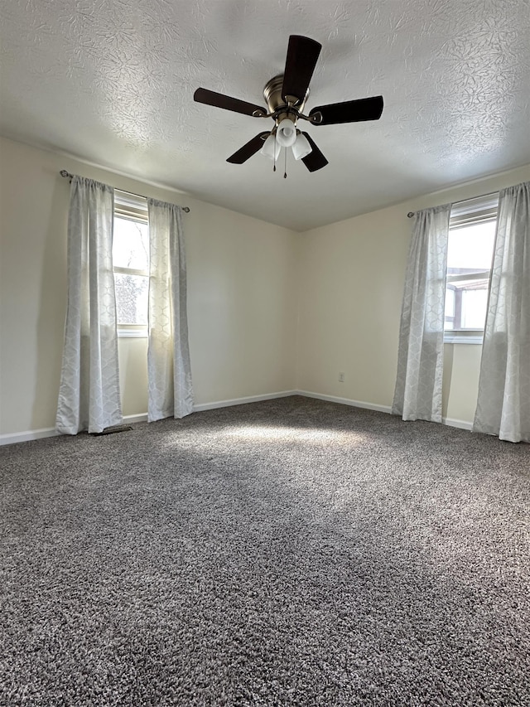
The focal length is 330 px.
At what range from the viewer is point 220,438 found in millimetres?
2908

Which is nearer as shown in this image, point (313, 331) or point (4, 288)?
point (4, 288)

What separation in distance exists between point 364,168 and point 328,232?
1575 mm

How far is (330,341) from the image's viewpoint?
4617mm

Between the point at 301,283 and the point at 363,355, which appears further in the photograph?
the point at 301,283

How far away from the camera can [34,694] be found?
803 millimetres

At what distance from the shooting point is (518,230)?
114 inches

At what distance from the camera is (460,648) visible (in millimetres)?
947

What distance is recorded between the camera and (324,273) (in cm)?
467

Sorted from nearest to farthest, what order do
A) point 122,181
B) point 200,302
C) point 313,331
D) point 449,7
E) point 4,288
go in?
1. point 449,7
2. point 4,288
3. point 122,181
4. point 200,302
5. point 313,331

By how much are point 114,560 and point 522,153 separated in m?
3.95

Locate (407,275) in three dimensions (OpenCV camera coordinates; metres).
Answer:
(1.56, -0.85, 3.61)

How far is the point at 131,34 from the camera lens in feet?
5.56

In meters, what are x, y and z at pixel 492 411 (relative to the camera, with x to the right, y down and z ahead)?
(2.10, 0.54, 3.05)

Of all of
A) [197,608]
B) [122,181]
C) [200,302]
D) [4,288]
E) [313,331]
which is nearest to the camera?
[197,608]

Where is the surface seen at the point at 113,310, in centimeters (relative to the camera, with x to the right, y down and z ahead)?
(-141, -40, 307)

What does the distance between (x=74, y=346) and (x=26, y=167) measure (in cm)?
150

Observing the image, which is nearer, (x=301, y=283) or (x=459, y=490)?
(x=459, y=490)

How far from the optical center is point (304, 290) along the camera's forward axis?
495 centimetres

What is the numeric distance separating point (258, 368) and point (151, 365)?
5.31ft

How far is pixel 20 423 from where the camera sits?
2.76 metres

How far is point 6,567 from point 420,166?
3.86 meters

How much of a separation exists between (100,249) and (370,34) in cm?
252
